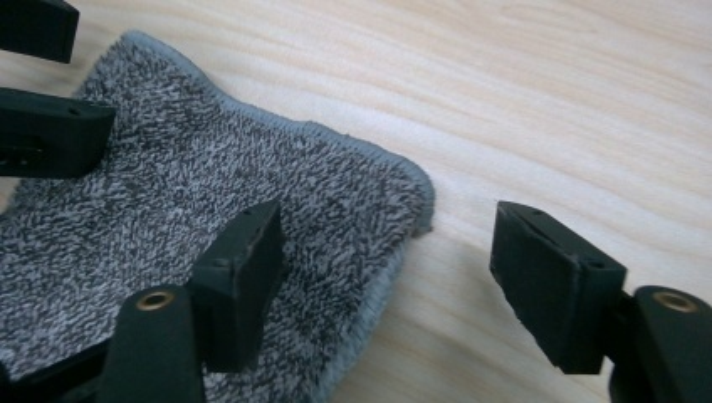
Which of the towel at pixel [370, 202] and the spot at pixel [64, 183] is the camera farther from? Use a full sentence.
When the towel at pixel [370, 202] and the spot at pixel [64, 183] are compared by camera distance, the farther is the spot at pixel [64, 183].
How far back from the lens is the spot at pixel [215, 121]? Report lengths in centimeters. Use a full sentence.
Measured from the camera, the spot at pixel [215, 121] is 12 centimeters away.
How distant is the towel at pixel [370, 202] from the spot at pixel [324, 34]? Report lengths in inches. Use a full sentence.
The vector from the spot at pixel [324, 34] to the towel at pixel [370, 202] has a length of 4 inches.
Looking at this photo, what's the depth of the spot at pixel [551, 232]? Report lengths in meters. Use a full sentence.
Along the camera's viewing axis, the spot at pixel [551, 232] is 0.08 meters out.
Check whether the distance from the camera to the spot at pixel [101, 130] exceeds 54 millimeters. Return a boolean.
true
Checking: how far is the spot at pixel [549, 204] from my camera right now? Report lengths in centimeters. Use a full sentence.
From the viewpoint of this photo, the spot at pixel [549, 204] is 12 centimeters away.
